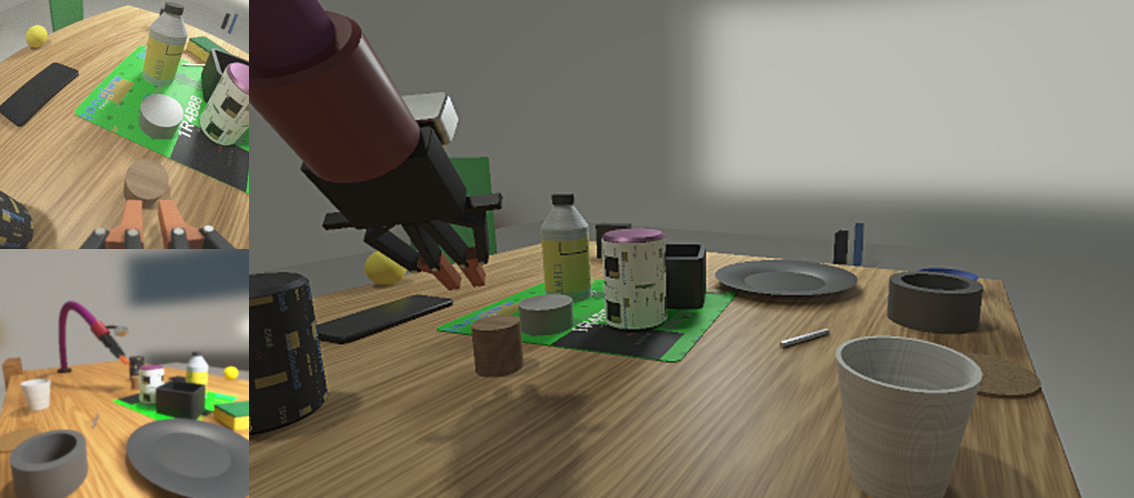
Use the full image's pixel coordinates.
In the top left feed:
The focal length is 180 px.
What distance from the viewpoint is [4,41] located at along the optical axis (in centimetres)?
192.9

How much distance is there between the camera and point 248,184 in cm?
21.8

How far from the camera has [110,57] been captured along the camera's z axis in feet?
1.264

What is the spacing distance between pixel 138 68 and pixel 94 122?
159mm

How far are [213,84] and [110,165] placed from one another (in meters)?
0.216

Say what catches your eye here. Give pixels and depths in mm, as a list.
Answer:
- sponge [202,46]: 394 mm
- cylinder [145,182]: 173 mm
- phone [36,93]: 294 mm
- bottle [165,46]: 267 mm

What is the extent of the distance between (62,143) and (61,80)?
0.431ft

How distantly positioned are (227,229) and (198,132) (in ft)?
0.499

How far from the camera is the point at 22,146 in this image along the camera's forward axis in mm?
239

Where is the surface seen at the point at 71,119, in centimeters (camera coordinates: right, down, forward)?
(-8.1, -0.8, 27.4)

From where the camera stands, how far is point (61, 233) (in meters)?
0.175

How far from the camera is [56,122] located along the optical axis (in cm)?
26.9

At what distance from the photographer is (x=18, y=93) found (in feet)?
0.961

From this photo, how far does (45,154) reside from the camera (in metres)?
0.235

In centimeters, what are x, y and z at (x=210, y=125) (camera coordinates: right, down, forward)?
(12.6, 0.0, 24.7)
